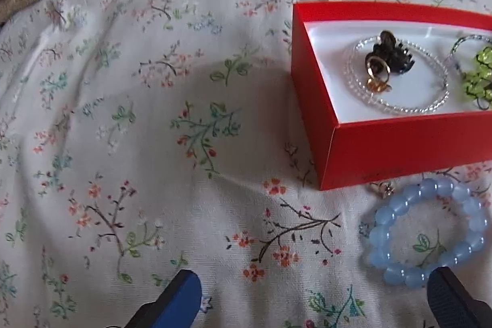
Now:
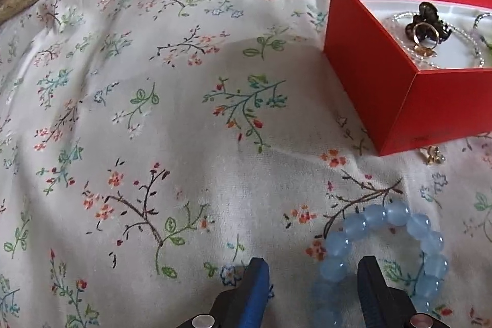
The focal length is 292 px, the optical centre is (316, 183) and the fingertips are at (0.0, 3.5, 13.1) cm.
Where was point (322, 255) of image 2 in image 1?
[256, 277]
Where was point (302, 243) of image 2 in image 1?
[240, 264]
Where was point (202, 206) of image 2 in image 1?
[157, 227]
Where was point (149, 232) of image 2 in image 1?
[115, 243]
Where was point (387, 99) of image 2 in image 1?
[322, 141]
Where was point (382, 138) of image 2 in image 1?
[321, 176]
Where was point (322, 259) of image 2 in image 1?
[255, 280]
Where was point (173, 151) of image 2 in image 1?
[140, 172]
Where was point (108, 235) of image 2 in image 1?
[85, 241]
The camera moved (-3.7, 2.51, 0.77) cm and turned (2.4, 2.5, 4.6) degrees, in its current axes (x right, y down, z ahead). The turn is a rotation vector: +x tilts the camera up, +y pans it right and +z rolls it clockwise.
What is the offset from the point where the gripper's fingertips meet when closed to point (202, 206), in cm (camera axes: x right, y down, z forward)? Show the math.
In image 1: (157, 227)
Lens distortion: too large to triangulate
Depth by eye ≈ 12.6 cm
Right of the camera ≈ -5.2 cm
Down from the camera ≈ 1.1 cm
Offset = (right, down, depth) - fingertips = (-5.2, 1.1, 12.6) - (0.0, 3.5, 13.1) = (-5.2, -2.4, -0.5) cm
Between the fingers? no
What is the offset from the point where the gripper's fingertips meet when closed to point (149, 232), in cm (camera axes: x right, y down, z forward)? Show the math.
In image 1: (115, 243)
Lens distortion: too large to triangulate
Depth by eye ≈ 11.9 cm
Right of the camera ≈ -7.8 cm
Down from the camera ≈ 2.3 cm
Offset = (right, down, depth) - fingertips = (-7.8, 2.3, 11.9) - (0.0, 3.5, 13.1) = (-7.8, -1.2, -1.2) cm
Between the fingers? no
